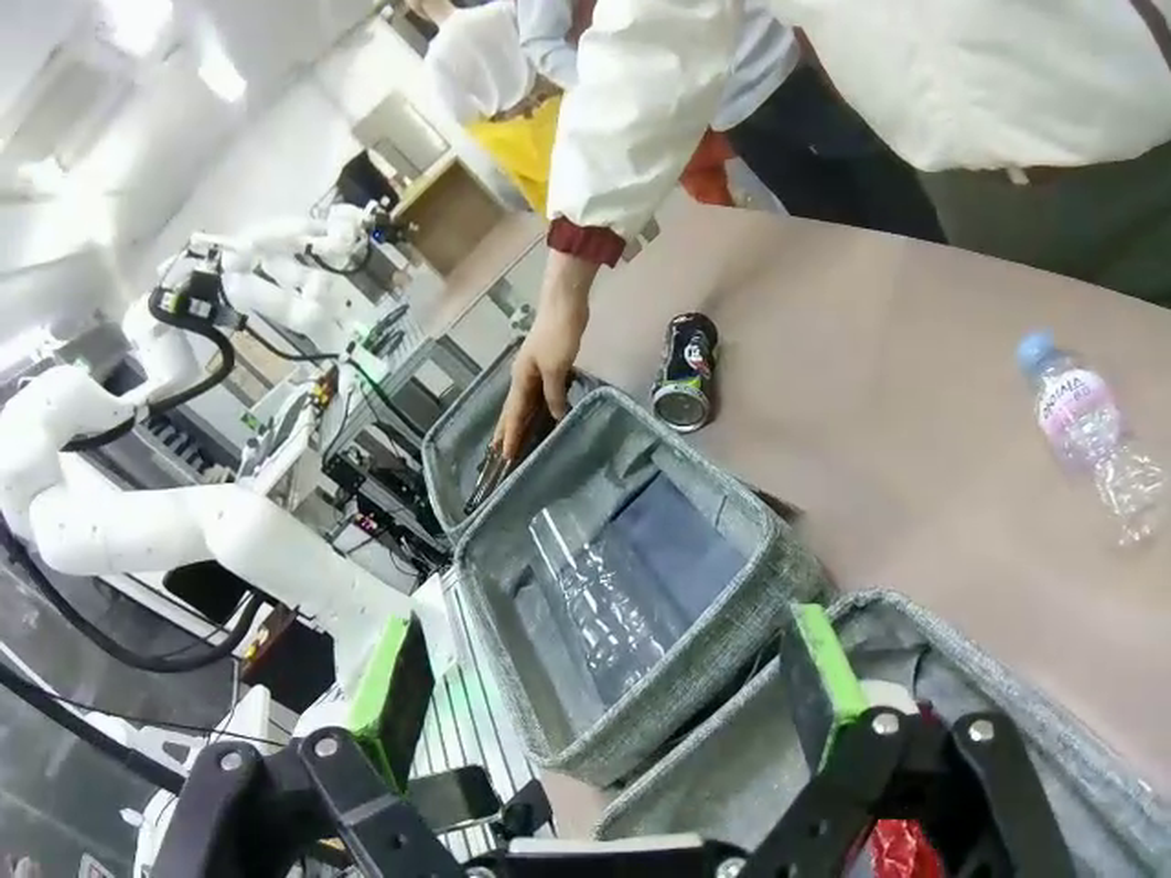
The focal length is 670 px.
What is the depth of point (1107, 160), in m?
0.346
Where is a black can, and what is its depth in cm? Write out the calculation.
Pixel: (681, 394)
Edge pixels: (660, 371), (711, 374)
Size in the image = sqrt((711 - 660)^2 + (374 - 371)^2) = 51 px
True size ≈ 5.1 cm
Distance = focal length * true size / size in the image = 670 * 5.1 / 51 = 67.0 cm
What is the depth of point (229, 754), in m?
0.088
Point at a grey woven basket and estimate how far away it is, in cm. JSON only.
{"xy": [604, 452], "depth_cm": 63.0}
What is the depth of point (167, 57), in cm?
240.7
